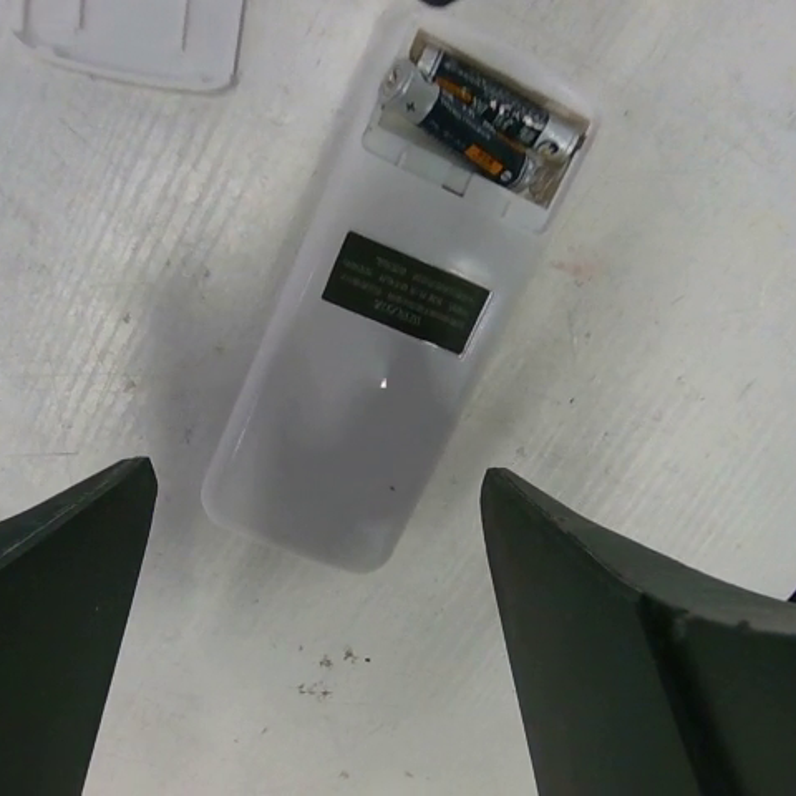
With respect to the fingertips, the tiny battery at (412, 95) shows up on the right side of the frame.
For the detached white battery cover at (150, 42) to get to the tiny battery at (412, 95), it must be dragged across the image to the right.
